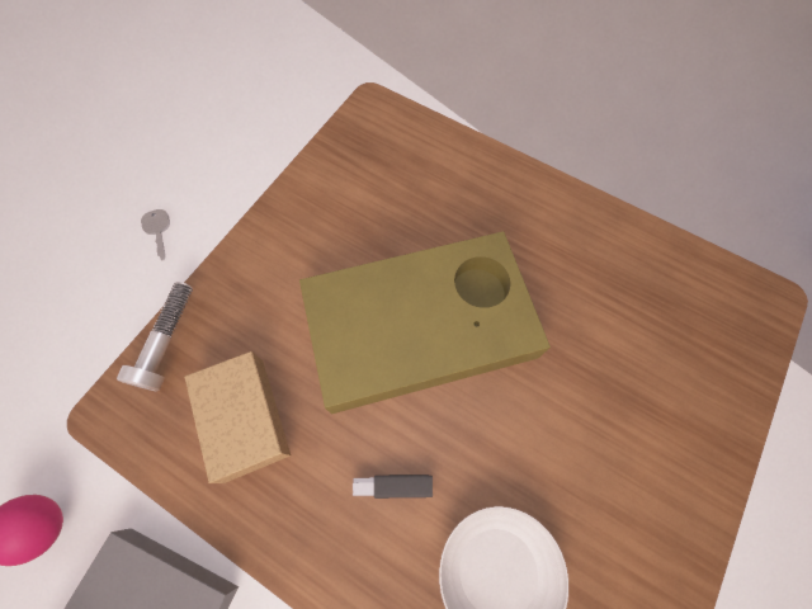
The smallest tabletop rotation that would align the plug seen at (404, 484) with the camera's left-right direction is 1°.
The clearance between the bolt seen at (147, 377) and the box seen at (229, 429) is 2.4 cm.
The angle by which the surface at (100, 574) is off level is 0°.
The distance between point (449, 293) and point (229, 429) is 18.9 cm.
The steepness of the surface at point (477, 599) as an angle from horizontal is 1°.
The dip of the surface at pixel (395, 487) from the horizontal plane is 0°.
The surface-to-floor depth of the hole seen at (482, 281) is 2.3 cm.
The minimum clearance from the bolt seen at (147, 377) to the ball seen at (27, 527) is 8.6 cm.
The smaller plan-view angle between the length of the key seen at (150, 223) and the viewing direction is 21°.
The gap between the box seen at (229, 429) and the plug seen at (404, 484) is 5.1 cm.
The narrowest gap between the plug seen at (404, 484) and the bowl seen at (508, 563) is 2.5 cm.
